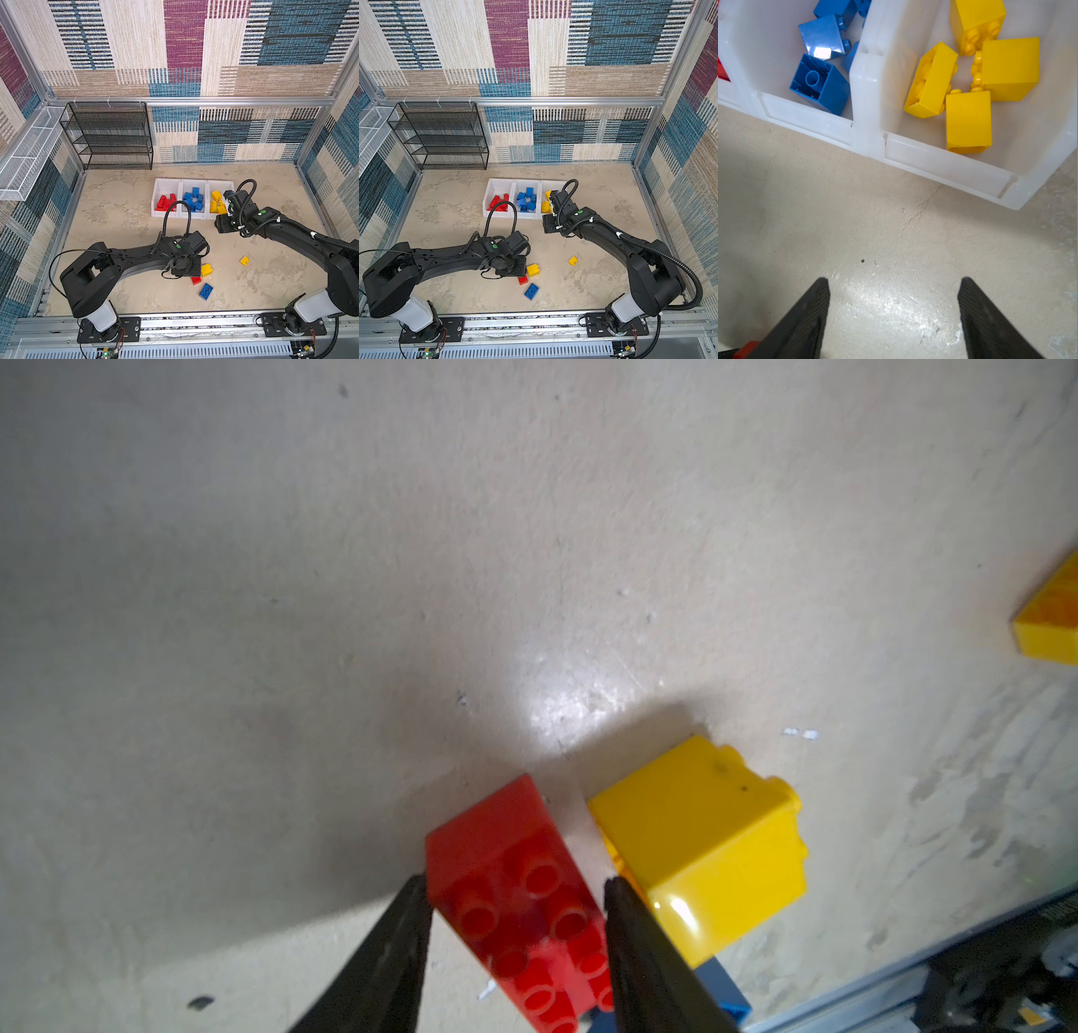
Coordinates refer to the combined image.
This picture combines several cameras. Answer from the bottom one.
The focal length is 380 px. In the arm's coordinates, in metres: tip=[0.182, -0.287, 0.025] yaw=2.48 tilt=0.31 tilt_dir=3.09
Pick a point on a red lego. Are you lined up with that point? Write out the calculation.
Red lego: at (506, 855)
Spot straight below the gripper: (519, 903)
Error right in the image ≈ -0.004 m
Error up in the image ≈ 0.018 m
Image right, in the arm's axes = (cos(yaw), sin(yaw)) = (cos(2.48), sin(2.48)) = (-0.789, 0.614)
Image up, in the arm's axes = (-sin(yaw), cos(yaw)) = (-0.614, -0.789)
Move = error right * image right + error up * image up = -0.004 * (-0.789, 0.614) + 0.018 * (-0.614, -0.789) = (-0.008, -0.017) m
Goal = tip + move = (0.182, -0.287) + (-0.008, -0.017) = (0.174, -0.304) m
Length of the move = sqrt((-0.008)^2 + (-0.017)^2) = 0.019 m
Lined up (within 0.02 m)? 0.019 < 0.02, so yes
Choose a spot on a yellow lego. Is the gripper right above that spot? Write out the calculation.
Yellow lego: at (699, 844)
Spot straight below the gripper: (519, 903)
Error right in the image ≈ 0.039 m
Error up in the image ≈ 0.019 m
Image right, in the arm's axes = (cos(yaw), sin(yaw)) = (cos(2.48), sin(2.48)) = (-0.789, 0.614)
Image up, in the arm's axes = (-sin(yaw), cos(yaw)) = (-0.614, -0.789)
Move = error right * image right + error up * image up = 0.039 * (-0.789, 0.614) + 0.019 * (-0.614, -0.789) = (-0.042, 0.009) m
Goal = tip + move = (0.182, -0.287) + (-0.042, 0.009) = (0.140, -0.278) m
Length of the move = sqrt((-0.042)^2 + 0.009^2) = 0.043 m
Lined up (within 0.02 m)? 0.043 >= 0.02, so no
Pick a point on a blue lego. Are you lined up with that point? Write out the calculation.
Blue lego: at (720, 983)
Spot straight below the gripper: (519, 903)
Error right in the image ≈ 0.069 m
Error up in the image ≈ -0.049 m
Image right, in the arm's axes = (cos(yaw), sin(yaw)) = (cos(2.48), sin(2.48)) = (-0.789, 0.614)
Image up, in the arm's axes = (-sin(yaw), cos(yaw)) = (-0.614, -0.789)
Move = error right * image right + error up * image up = 0.069 * (-0.789, 0.614) + (-0.049) * (-0.614, -0.789) = (-0.024, 0.081) m
Goal = tip + move = (0.182, -0.287) + (-0.024, 0.081) = (0.158, -0.206) m
Length of the move = sqrt((-0.024)^2 + 0.081^2) = 0.084 m
Lined up (within 0.02 m)? 0.084 >= 0.02, so no
